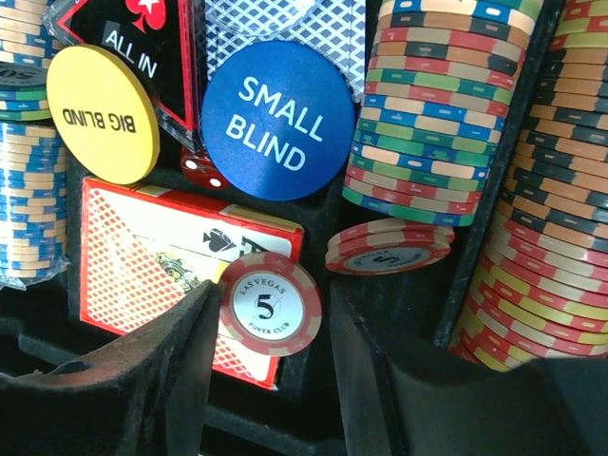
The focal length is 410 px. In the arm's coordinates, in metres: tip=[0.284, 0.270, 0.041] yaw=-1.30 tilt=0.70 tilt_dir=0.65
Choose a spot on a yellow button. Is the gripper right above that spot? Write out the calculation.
Yellow button: at (100, 102)
Going straight down, the gripper lands at: (275, 287)
Error right in the image ≈ -0.057 m
Error up in the image ≈ 0.065 m
Image right, in the arm's axes = (cos(yaw), sin(yaw)) = (cos(-1.30), sin(-1.30)) = (0.267, -0.964)
Image up, in the arm's axes = (-sin(yaw), cos(yaw)) = (0.964, 0.267)
Move = error right * image right + error up * image up = -0.057 * (0.267, -0.964) + 0.065 * (0.964, 0.267) = (0.047, 0.072) m
Goal = tip + move = (0.284, 0.270) + (0.047, 0.072) = (0.331, 0.342) m
Length of the move = sqrt(0.047^2 + 0.072^2) = 0.086 m
Lined up (within 0.02 m)? 0.086 >= 0.02, so no
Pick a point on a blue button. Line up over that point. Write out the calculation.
Blue button: at (278, 114)
Going straight down, the gripper lands at: (275, 287)
Error right in the image ≈ 0.004 m
Error up in the image ≈ 0.060 m
Image right, in the arm's axes = (cos(yaw), sin(yaw)) = (cos(-1.30), sin(-1.30)) = (0.267, -0.964)
Image up, in the arm's axes = (-sin(yaw), cos(yaw)) = (0.964, 0.267)
Move = error right * image right + error up * image up = 0.004 * (0.267, -0.964) + 0.060 * (0.964, 0.267) = (0.059, 0.012) m
Goal = tip + move = (0.284, 0.270) + (0.059, 0.012) = (0.343, 0.282) m
Length of the move = sqrt(0.059^2 + 0.012^2) = 0.060 m
Lined up already (within 0.02 m)? 0.060 >= 0.02, so no
